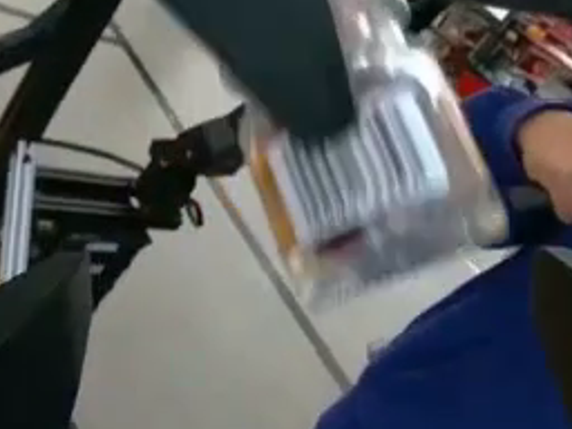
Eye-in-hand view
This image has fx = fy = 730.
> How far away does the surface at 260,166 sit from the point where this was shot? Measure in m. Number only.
0.126
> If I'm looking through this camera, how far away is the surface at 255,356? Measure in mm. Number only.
2340
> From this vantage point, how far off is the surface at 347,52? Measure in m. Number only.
0.127
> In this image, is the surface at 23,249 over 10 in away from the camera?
Yes.
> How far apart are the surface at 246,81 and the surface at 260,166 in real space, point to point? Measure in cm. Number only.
1.5
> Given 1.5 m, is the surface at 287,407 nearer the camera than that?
No.
